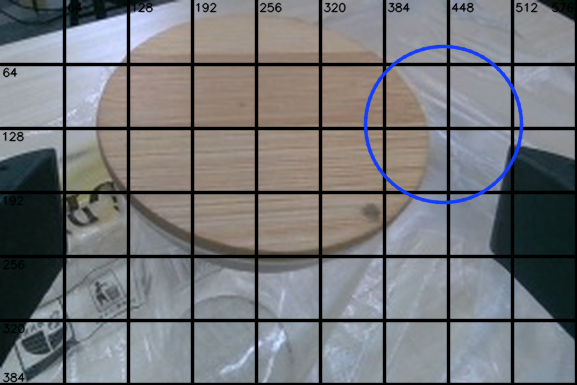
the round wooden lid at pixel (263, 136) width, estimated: 2.6 inches
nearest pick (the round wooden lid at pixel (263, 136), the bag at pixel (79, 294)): the round wooden lid
